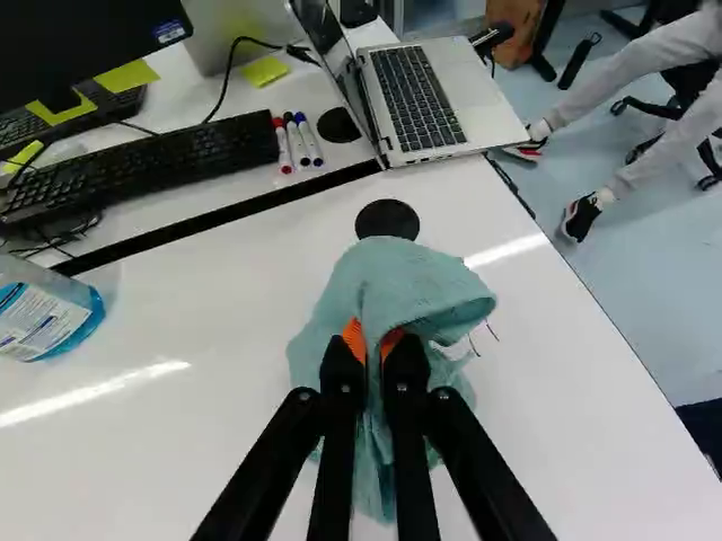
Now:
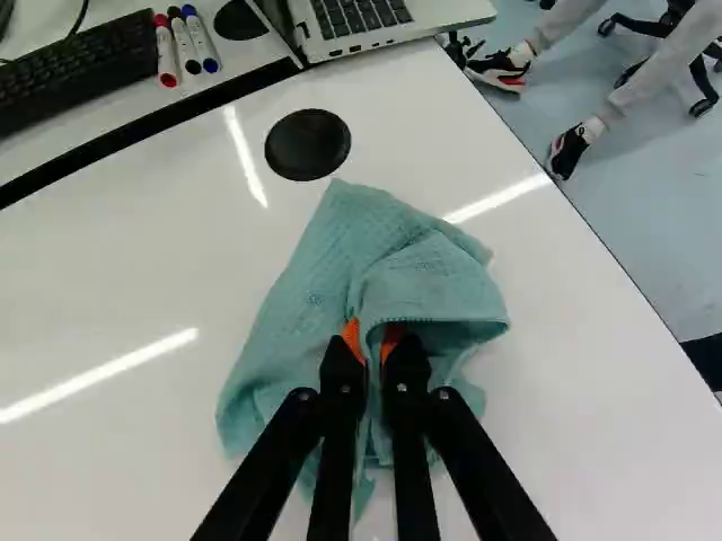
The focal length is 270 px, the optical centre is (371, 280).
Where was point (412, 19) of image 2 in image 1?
[466, 140]
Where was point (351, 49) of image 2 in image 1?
[421, 159]
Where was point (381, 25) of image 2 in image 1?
[444, 143]
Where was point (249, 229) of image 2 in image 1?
hidden
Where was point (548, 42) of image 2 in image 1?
[564, 121]
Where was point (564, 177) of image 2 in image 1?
[578, 240]
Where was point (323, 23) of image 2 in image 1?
[401, 139]
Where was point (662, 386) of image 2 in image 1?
[654, 432]
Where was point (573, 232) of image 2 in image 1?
[586, 309]
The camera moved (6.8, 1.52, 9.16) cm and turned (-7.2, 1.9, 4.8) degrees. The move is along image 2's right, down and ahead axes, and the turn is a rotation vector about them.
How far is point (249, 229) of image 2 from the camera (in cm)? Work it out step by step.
Same point in image 1: hidden, so can't triangulate
Depth by eye ≈ 25.4 cm
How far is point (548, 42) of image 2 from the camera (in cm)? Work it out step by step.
Same point in image 1: (564, 121)
Lens distortion: too large to triangulate
Depth by eye ≈ 114.3 cm
